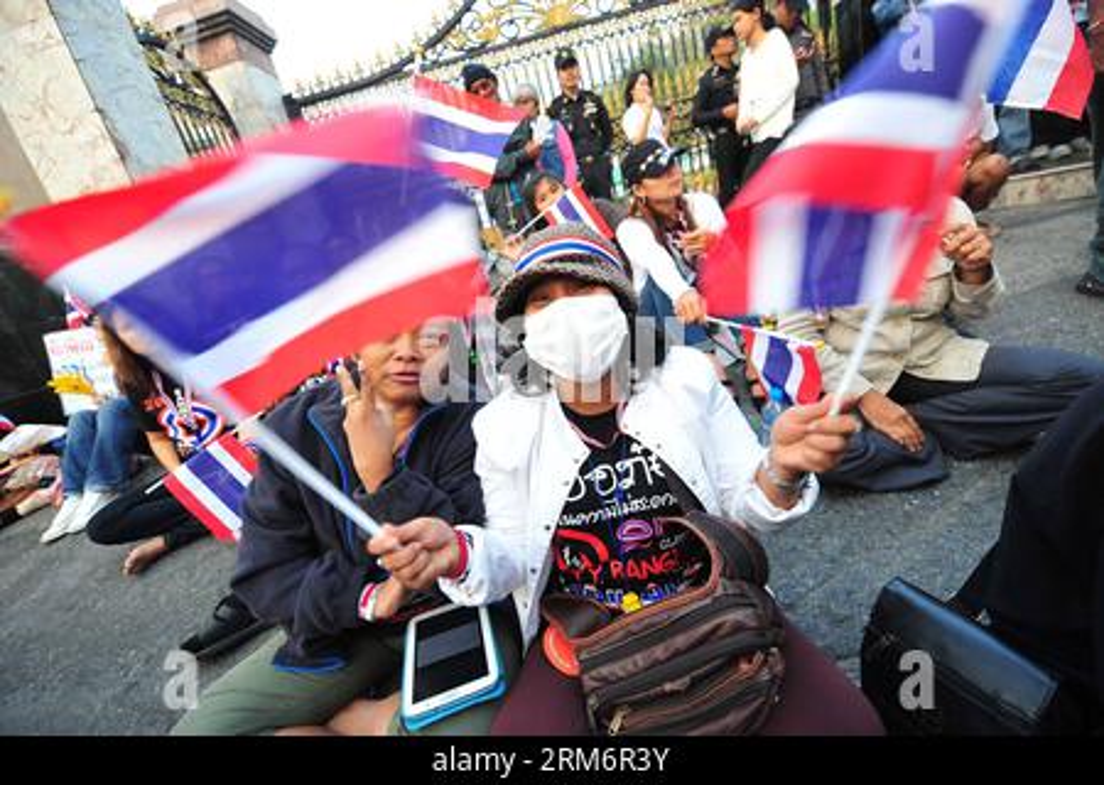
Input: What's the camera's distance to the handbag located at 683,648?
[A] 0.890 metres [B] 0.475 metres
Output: A
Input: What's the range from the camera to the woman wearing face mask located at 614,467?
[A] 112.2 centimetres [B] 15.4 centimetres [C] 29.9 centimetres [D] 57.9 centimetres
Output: A
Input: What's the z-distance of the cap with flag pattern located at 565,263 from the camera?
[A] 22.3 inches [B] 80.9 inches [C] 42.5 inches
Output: C
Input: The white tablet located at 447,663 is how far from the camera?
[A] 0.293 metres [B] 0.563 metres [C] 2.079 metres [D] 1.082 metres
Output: D
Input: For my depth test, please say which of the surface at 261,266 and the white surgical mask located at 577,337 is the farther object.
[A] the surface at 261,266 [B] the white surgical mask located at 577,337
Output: B
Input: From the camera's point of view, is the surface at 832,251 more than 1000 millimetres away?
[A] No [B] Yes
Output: A
